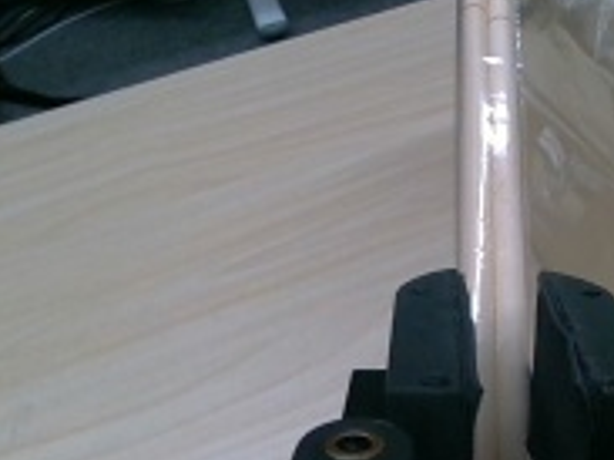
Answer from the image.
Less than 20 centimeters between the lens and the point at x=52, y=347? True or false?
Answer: false
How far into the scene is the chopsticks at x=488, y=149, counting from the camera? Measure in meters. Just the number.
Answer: 0.124
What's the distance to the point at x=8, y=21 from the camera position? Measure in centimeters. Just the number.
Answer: 203.1
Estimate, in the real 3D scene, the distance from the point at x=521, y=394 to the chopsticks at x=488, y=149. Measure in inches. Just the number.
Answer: 1.9
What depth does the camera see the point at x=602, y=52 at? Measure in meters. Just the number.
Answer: 0.168
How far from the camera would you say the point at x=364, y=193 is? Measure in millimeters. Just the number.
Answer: 358
